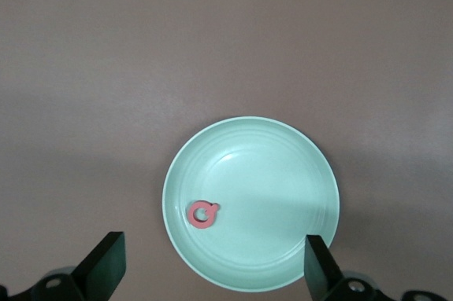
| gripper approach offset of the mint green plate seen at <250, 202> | 19.9 centimeters |
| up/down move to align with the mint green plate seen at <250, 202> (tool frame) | 3.7 centimeters down |
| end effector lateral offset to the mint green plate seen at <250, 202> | 2.9 centimeters right |
